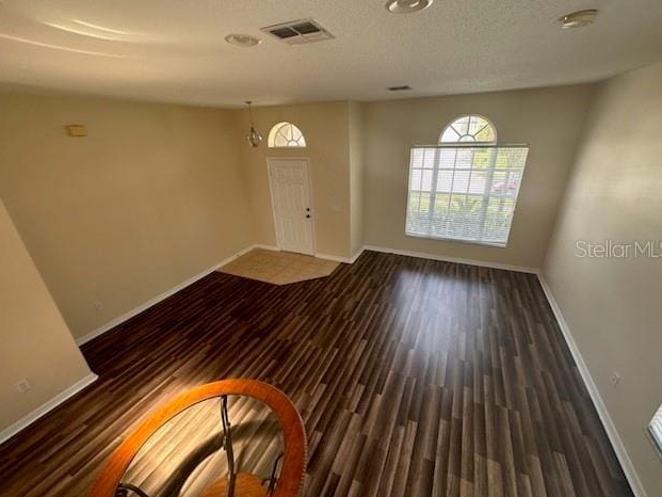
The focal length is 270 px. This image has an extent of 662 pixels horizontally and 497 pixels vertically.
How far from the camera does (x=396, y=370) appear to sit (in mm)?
2872

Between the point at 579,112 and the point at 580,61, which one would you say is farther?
the point at 579,112

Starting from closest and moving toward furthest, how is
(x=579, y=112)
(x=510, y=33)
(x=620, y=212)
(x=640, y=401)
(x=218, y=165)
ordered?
(x=510, y=33) → (x=640, y=401) → (x=620, y=212) → (x=579, y=112) → (x=218, y=165)

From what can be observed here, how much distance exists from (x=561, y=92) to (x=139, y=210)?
607 centimetres

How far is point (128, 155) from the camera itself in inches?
146

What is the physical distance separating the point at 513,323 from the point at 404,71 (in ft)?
10.7

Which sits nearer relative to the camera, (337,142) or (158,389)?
(158,389)

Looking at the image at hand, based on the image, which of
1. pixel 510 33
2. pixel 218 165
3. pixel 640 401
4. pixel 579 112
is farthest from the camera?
pixel 218 165

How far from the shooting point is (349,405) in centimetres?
252

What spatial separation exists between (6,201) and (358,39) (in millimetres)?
3690

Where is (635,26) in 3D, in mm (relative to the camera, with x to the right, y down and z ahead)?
(1650, -1203, 1439)

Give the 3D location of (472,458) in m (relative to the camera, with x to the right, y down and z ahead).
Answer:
(1.09, 1.61, 2.07)

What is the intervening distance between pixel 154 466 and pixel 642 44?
4.41m

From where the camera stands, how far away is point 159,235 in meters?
4.22

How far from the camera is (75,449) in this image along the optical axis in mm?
2297

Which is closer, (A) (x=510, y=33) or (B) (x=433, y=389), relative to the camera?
(A) (x=510, y=33)

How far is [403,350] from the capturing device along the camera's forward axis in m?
3.14

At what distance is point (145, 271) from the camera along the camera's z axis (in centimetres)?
408

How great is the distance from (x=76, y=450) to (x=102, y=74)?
10.0 feet

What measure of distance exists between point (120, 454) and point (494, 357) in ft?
11.0

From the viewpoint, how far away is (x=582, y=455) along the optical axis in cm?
206

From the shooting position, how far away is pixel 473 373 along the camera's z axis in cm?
279

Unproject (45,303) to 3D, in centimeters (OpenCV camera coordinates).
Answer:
(-266, 51, 256)
